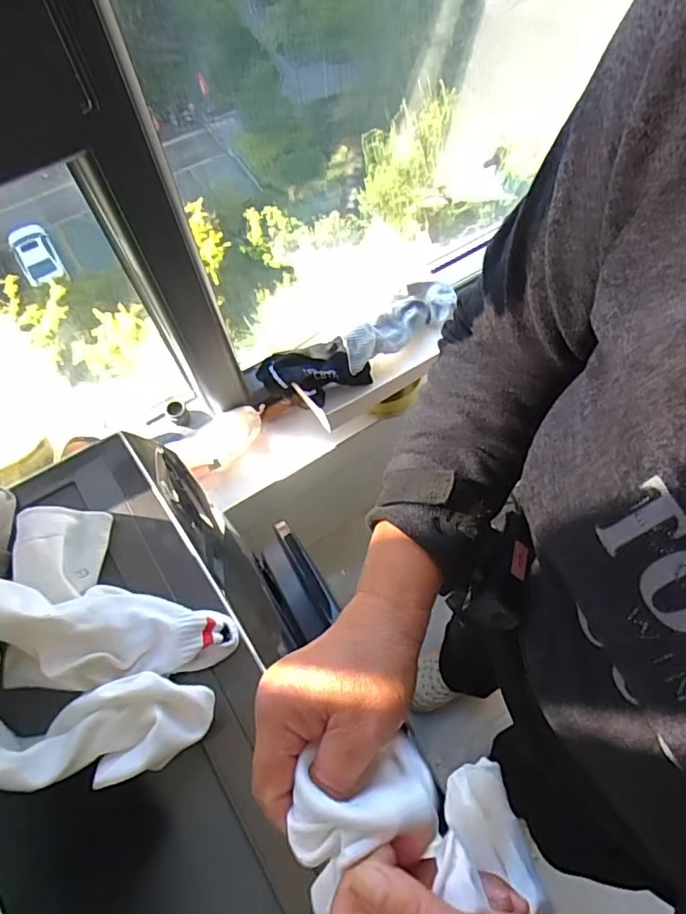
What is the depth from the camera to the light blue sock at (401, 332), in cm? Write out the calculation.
Edges: (345, 353), (453, 289)
Real size parallel to the image plane ~ 19.2 cm
Size in pixels = sqrt((453 - 345)**2 + (353 - 289)**2) = 126 px
Focal length ~ 550 px
Depth = focal length * real size / size in pixels = 550 * 19.2 / 126 = 83.8 cm
